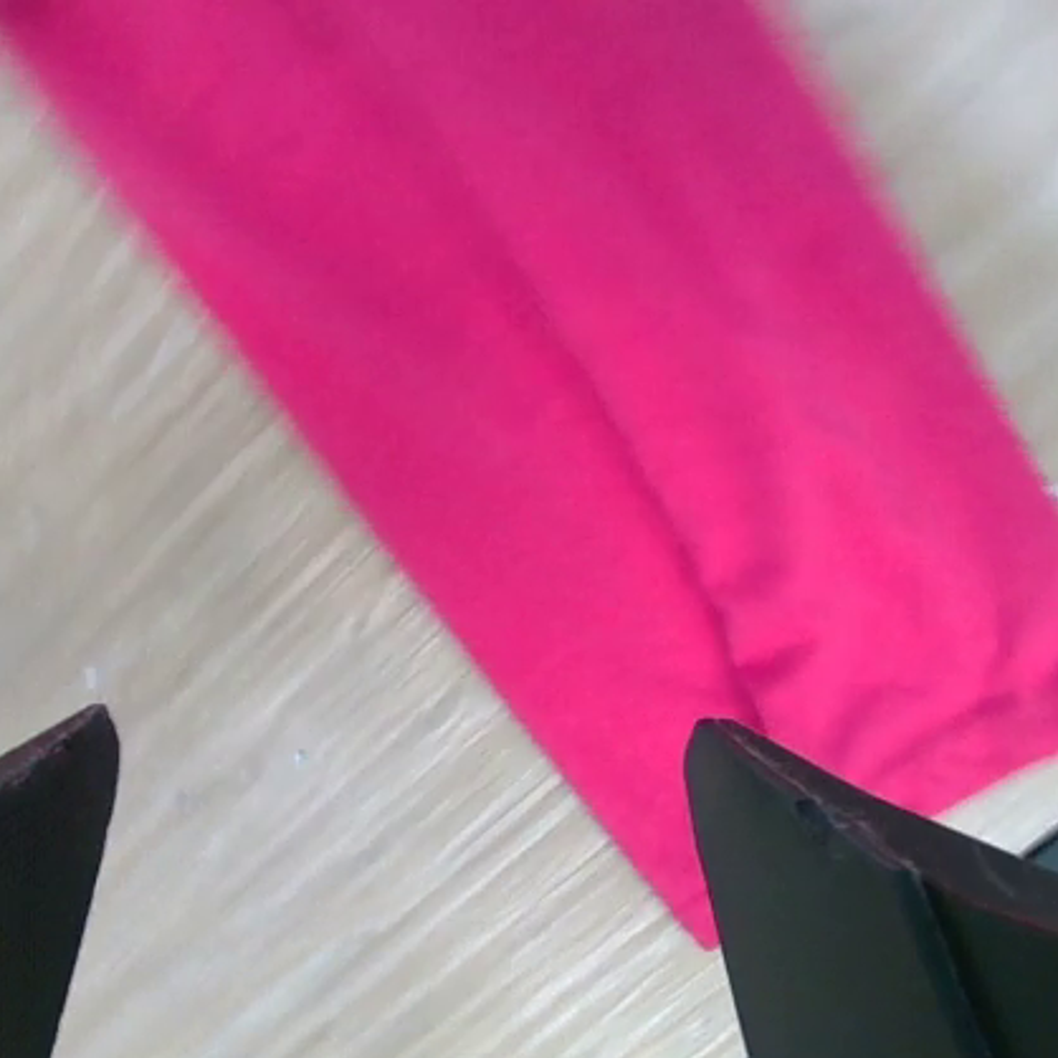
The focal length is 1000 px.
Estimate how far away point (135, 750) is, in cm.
33.8
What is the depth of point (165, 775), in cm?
34.0
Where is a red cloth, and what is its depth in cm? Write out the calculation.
Location: (558, 264)
Opposite edges: (362, 510), (839, 146)
Apparent span = √((839 − 362)² + (510 − 146)²) = 600 px
Actual span ≈ 17.7 cm
Depth = focal length × actual span / apparent span = 1000 × 17.7 / 600 = 29.5 cm
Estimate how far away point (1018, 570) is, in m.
0.313
